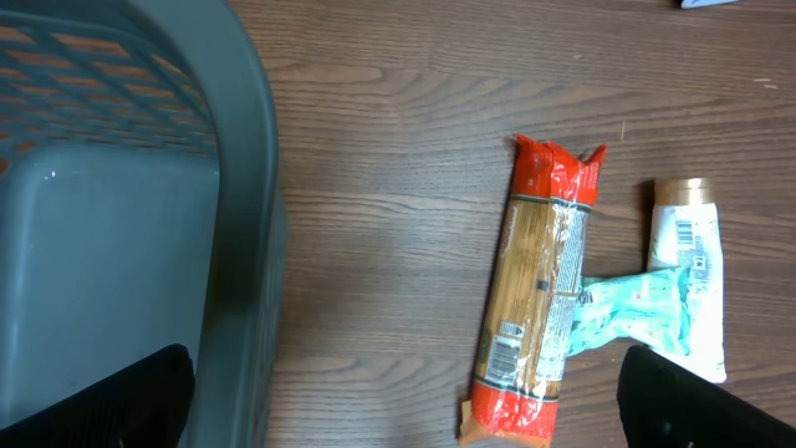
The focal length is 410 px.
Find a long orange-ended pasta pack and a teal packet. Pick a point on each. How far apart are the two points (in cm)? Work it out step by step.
Long orange-ended pasta pack: pixel (510, 410), depth ≈ 37.7 cm
Teal packet: pixel (634, 305), depth ≈ 38.6 cm
Gap in the image plane ≈ 15.6 cm
Depth gap = 38.6 - 37.7 = 0.9 cm
Straight-line distance = √(gap in the image plane² + depth gap²) = √(15.6² + 0.9²) = 15.6 cm
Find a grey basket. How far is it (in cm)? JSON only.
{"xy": [137, 105], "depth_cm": 22.6}
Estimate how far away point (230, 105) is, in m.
0.110
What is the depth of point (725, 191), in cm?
42.8
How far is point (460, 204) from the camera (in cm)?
40.6
